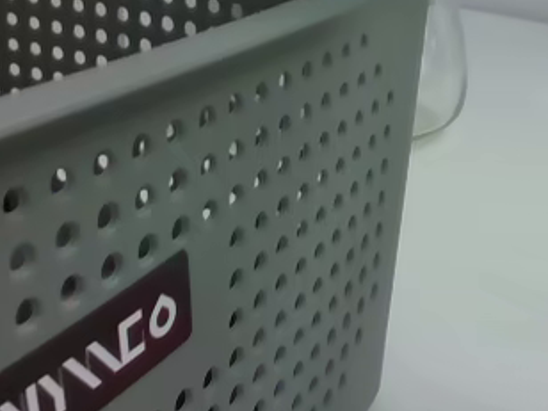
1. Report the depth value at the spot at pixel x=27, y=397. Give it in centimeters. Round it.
19 centimeters.
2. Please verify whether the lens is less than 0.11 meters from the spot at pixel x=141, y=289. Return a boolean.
False
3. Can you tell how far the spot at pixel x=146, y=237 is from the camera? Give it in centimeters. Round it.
21 centimeters.
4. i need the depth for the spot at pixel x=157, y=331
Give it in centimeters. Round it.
22 centimeters.
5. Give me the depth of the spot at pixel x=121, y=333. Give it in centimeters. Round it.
21 centimeters.
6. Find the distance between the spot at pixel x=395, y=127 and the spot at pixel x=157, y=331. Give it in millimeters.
116 millimeters.
